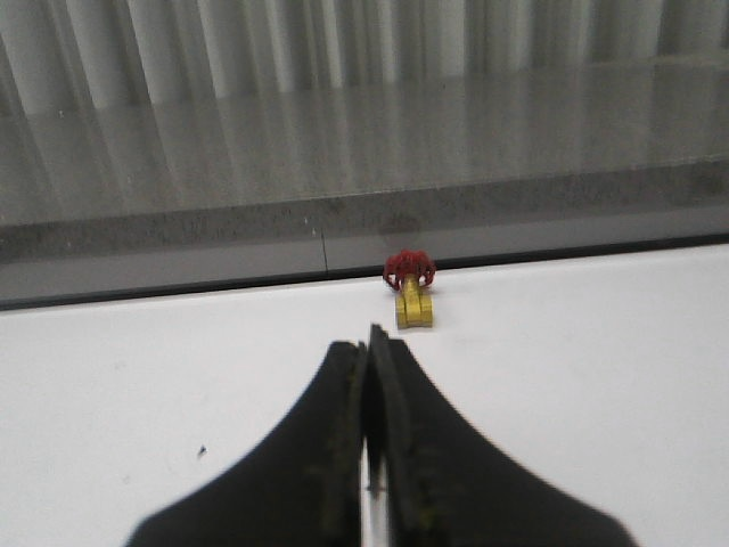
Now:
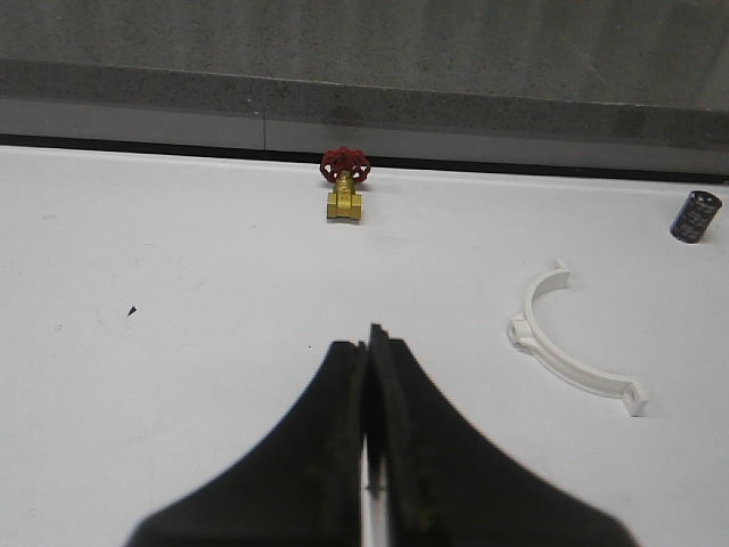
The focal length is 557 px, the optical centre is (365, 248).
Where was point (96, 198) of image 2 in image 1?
[165, 339]
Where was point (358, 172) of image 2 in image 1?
[423, 275]
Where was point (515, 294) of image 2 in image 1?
[628, 379]
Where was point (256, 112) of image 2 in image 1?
[314, 231]
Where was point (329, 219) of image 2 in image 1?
[400, 330]
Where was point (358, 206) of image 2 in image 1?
[428, 310]
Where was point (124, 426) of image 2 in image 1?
out of view
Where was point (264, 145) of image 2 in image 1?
[326, 265]
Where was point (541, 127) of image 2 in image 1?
[611, 201]
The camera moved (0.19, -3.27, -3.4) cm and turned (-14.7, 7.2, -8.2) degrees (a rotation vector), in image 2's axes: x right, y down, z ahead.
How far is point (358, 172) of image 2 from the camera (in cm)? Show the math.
Same point in image 1: (423, 275)
Lens distortion: small
Corrected for the turn = (423, 275) rotated by (14.7, -7.2, 8.2) degrees = (359, 134)
Disparity in y = 134 - 172 = -38 px
Pixels from centre = 134 - 248 = -114 px
Depth = (focal length * move down - pixels from centre * move ahead) / disparity = (557 * (-3.27) - (-114) * (-3.4)) / (-38) = (-1821.39 - 387.6) / (-38) = -2208.99 / (-38) = 58.1 cm
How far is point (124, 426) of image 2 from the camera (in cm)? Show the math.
Same point in image 1: out of view, so can't triangulate
Depth by eye ≈ 36.2 cm
